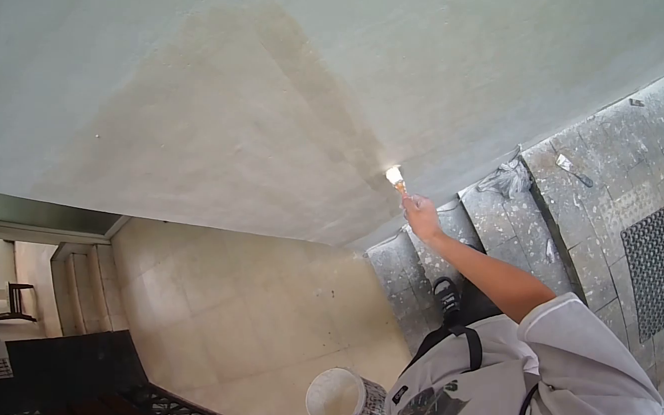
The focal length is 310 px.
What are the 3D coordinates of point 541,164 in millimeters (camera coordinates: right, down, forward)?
(866, -190, 1060)

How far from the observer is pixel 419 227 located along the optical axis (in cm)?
55.7

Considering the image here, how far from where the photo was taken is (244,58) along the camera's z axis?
25.8 cm

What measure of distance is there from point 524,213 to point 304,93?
122.3cm

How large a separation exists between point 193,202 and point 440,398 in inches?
18.46

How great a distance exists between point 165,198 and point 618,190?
5.231 feet

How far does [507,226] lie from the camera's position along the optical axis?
1.207m

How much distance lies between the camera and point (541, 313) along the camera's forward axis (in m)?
0.279

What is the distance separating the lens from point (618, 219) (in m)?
0.890

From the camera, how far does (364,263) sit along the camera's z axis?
1.891m

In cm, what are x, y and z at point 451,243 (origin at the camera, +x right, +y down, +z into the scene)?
(20.6, 6.1, 50.3)

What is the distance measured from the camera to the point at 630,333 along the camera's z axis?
0.786m

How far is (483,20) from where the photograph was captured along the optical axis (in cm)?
29.8

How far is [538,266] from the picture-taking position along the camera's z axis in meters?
1.123

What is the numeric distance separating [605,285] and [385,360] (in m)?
1.422

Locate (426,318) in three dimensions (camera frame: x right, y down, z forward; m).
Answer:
(0.528, 0.623, 1.591)
